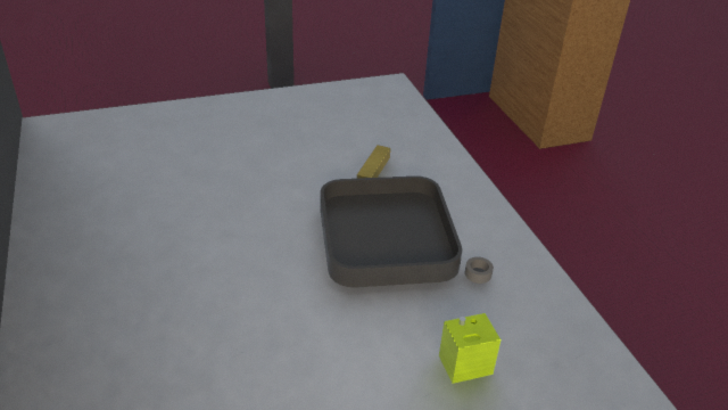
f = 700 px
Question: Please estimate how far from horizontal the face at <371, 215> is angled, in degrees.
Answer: 0

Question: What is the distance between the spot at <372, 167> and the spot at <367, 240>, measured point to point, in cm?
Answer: 20.6

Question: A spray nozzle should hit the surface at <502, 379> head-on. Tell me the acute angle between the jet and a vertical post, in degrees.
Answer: 0

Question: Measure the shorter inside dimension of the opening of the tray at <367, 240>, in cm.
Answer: 21.8

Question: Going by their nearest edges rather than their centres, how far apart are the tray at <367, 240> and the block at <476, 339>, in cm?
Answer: 15.0

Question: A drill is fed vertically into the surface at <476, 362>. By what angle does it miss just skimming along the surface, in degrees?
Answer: 0

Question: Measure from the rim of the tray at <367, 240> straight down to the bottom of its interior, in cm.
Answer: 3.5

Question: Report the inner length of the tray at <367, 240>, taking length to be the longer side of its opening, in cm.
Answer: 24.4

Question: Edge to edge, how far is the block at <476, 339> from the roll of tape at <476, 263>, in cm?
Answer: 14.4

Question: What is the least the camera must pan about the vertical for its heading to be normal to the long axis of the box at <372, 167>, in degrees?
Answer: 69

